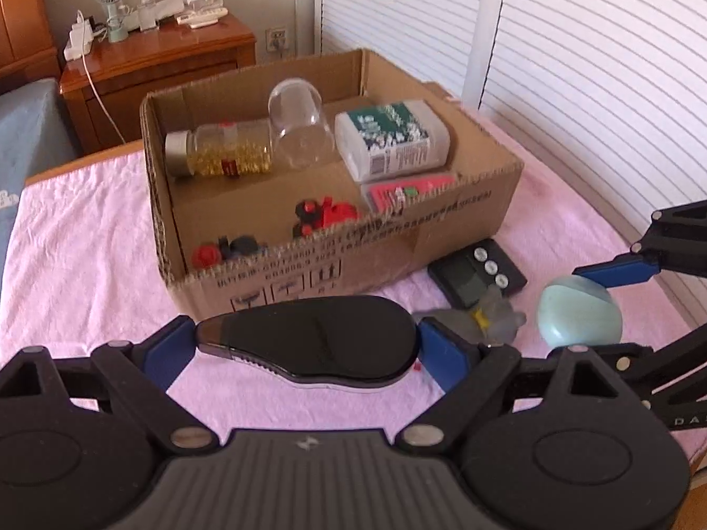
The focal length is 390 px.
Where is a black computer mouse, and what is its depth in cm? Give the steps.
Pixel: (312, 341)
Edges: (197, 341), (418, 341)
Size in pixels = 418 − 197 = 221 px
Actual size ≈ 7.9 cm
Depth = focal length × actual size / size in pixels = 390 × 7.9 / 221 = 13.9 cm
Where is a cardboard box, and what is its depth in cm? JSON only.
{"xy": [444, 212], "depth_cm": 24.2}
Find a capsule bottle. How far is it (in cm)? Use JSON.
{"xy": [220, 149], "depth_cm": 31.8}
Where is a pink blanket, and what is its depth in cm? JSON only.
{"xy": [75, 244], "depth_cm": 30.8}
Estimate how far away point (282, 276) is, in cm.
21.7
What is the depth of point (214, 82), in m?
0.370
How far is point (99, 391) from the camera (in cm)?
8.1
